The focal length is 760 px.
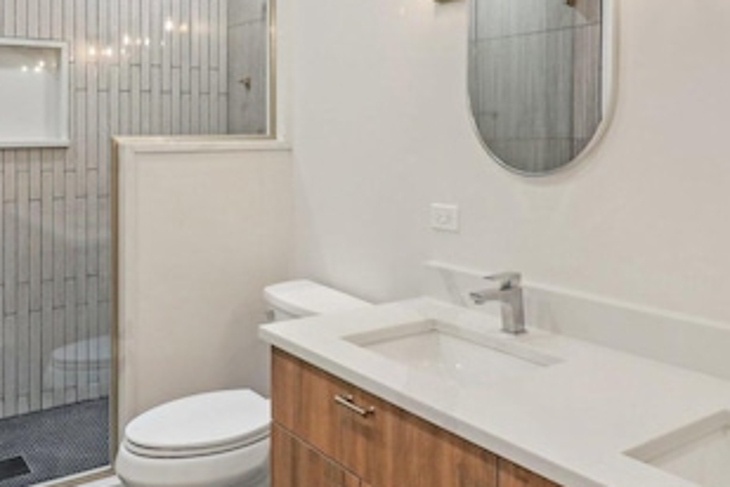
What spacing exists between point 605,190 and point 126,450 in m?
1.63

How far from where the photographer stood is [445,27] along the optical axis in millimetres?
2274

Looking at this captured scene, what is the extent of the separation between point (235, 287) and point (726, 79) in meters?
1.99

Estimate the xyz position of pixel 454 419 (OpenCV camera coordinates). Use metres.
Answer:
(0.17, 0.32, 1.44)

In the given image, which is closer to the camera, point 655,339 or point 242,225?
point 655,339

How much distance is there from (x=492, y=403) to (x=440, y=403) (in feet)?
0.32

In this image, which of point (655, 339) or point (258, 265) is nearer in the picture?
point (655, 339)

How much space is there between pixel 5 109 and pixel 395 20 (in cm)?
165

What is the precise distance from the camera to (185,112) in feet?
10.1

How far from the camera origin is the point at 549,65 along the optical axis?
1.99m

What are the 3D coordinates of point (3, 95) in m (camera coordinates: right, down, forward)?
(-1.45, -0.60, 2.96)

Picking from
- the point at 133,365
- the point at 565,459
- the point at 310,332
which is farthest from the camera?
the point at 133,365

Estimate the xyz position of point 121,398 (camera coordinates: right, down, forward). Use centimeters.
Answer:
(-90, 56, 286)

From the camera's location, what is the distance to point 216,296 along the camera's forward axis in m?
2.97

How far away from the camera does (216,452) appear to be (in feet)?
7.74

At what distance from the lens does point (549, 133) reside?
2.00 m

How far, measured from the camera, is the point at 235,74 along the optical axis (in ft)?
10.3

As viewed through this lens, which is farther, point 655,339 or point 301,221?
point 301,221

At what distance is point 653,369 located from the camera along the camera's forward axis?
1704 mm

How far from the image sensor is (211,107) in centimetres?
311

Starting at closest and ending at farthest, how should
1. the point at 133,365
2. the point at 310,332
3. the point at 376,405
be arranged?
the point at 376,405
the point at 310,332
the point at 133,365

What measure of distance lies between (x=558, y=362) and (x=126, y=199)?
1.70m

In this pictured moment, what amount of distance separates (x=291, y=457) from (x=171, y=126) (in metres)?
1.61
